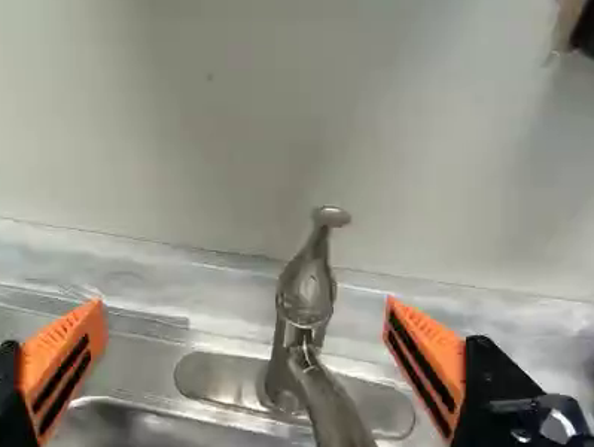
**Question:** i need the depth for the faucet at (305, 303)
Round it.
**Answer:** 11 in.

**Question:** Could you figure out which of the spot at (48, 21) and the spot at (103, 298) is farther away?
**Answer:** The spot at (103, 298).

**Question:** Give me the range from the camera to the spot at (377, 26). Round it.
**Answer:** 10 in.

